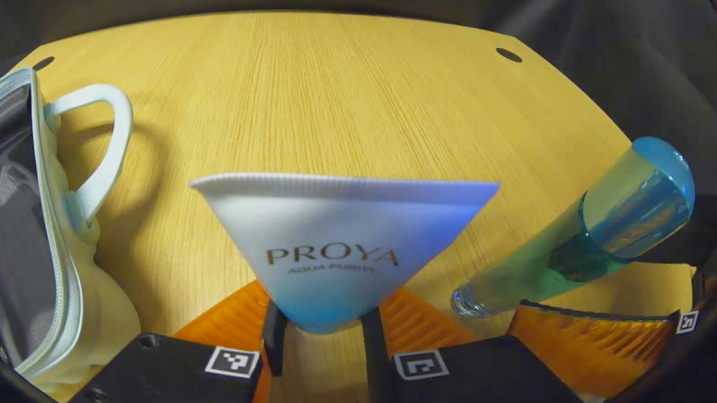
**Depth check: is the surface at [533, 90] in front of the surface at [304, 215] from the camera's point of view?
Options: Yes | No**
No

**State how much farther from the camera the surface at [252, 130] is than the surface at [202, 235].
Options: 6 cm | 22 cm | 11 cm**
6 cm

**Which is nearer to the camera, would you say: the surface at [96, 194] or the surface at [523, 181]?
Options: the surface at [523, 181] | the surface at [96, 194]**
the surface at [96, 194]

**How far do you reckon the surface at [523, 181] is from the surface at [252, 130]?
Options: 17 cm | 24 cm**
24 cm

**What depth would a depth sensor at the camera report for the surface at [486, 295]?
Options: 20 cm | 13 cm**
13 cm

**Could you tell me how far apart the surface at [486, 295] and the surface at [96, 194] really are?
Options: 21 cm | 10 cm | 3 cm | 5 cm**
21 cm

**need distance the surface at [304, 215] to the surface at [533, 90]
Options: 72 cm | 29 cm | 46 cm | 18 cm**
46 cm

